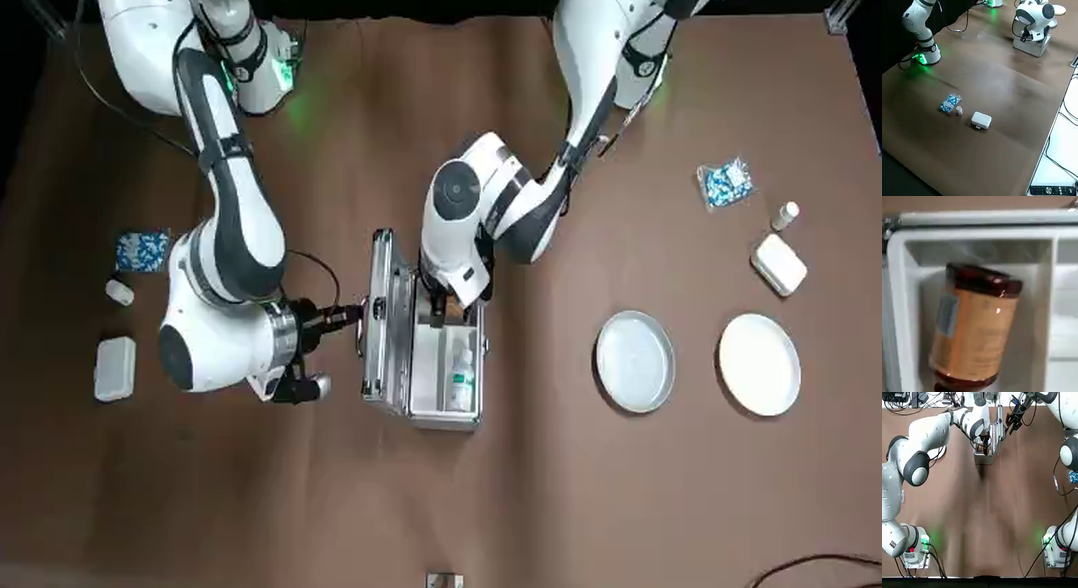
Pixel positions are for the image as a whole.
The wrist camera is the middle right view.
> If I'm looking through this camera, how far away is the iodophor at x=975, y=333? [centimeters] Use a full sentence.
The iodophor at x=975, y=333 sits 13.4 cm from the camera.
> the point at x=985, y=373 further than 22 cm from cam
No
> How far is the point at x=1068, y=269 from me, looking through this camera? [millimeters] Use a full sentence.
The z-distance from the camera to the point at x=1068, y=269 is 168 mm.
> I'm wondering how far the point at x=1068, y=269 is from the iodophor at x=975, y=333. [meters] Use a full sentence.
The distance separating the iodophor at x=975, y=333 and the point at x=1068, y=269 is roughly 0.078 m.
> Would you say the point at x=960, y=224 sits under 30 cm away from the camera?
Yes
